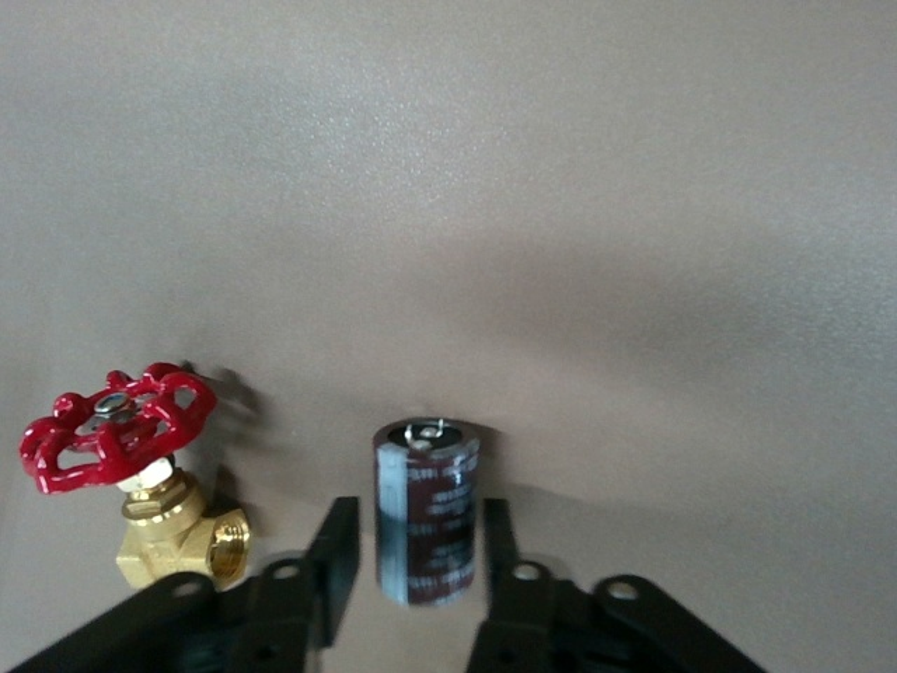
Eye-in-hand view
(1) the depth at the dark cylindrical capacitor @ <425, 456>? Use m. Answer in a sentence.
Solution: The depth of the dark cylindrical capacitor @ <425, 456> is 0.142 m.
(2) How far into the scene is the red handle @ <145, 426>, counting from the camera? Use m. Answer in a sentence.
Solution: Seen from the camera, the red handle @ <145, 426> lies at a depth of 0.150 m.
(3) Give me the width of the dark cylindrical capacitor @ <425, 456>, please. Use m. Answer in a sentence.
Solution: A gripper closing on the dark cylindrical capacitor @ <425, 456> needs an opening of about 0.026 m.
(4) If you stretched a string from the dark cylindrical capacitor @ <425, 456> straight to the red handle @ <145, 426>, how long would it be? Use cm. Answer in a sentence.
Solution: The distance of the dark cylindrical capacitor @ <425, 456> from the red handle @ <145, 426> is about 7.9 cm.
